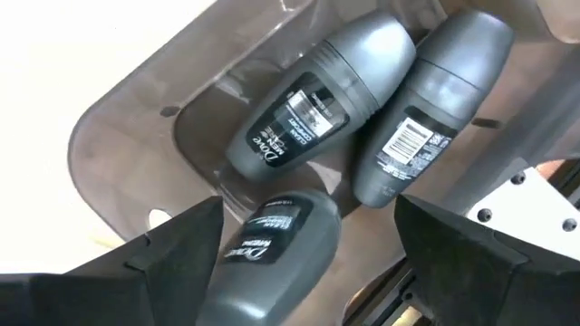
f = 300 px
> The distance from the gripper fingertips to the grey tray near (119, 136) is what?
Around 5.4 inches to the grey tray near (119, 136).
